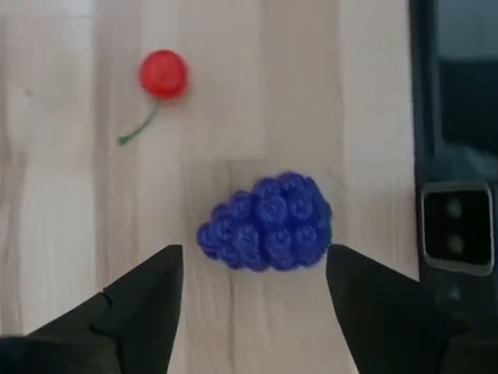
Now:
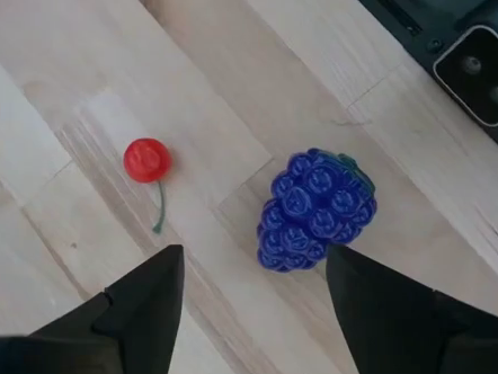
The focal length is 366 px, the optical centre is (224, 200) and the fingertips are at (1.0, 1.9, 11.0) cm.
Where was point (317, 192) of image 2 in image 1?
[293, 214]
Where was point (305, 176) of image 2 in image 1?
[294, 195]
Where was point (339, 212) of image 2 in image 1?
[298, 243]
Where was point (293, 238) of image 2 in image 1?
[246, 235]
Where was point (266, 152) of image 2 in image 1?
[261, 151]
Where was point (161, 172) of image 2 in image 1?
[169, 95]
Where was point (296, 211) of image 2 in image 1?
[268, 217]
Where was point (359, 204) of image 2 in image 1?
[316, 248]
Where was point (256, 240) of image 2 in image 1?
[207, 215]
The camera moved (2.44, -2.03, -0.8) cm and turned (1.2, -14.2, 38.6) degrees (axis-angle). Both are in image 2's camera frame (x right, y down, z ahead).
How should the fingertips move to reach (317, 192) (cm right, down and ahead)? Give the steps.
In image 1: (293, 214)
Lens distortion: small
With the camera's turn undone = (293, 214) rotated by (-1.2, 14.2, -38.6) degrees = (382, 142)
Shift in x = 382 - 317 = 65 px
Pixels from centre = 382 - 224 = 158 px
Depth = (focal length · move right - pixels from centre · move ahead) / shift = (366 · 2.44 - 158 · (-0.8)) / 65 = (893.04 - (-126.4)) / 65 = 1019.44 / 65 = 15.7 cm
Right of the camera = (x - centre x) · depth / focal length = (317 - 224) · 15.7 / 366 = 4.0 cm
Down from the camera = (y - centre y) · depth / focal length = (192 - 200) · 15.7 / 366 = -0.3 cm
From the fingertips = (right, down, depth) - fingertips = (4.0, -0.3, 15.7) - (1.0, 1.9, 11.0) = (3.0, -2.2, 4.7) cm
Between the fingers? no
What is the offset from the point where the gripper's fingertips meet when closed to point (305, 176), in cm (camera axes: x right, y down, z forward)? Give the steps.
In image 1: (294, 195)
Lens distortion: small
With the camera's turn undone = (294, 195) rotated by (-1.2, 14.2, -38.6) degrees = (369, 125)
Shift in x = 369 - 305 = 64 px
Pixels from centre = 369 - 224 = 145 px
Depth = (focal length · move right - pixels from centre · move ahead) / shift = (366 · 2.44 - 145 · (-0.8)) / 64 = (893.04 - (-116)) / 64 = 1009.04 / 64 = 15.8 cm
Right of the camera = (x - centre x) · depth / focal length = (305 - 224) · 15.8 / 366 = 3.5 cm
Down from the camera = (y - centre y) · depth / focal length = (176 - 200) · 15.8 / 366 = -1.0 cm
From the fingertips = (right, down, depth) - fingertips = (3.5, -1.0, 15.8) - (1.0, 1.9, 11.0) = (2.5, -2.9, 4.8) cm
Between the fingers? no
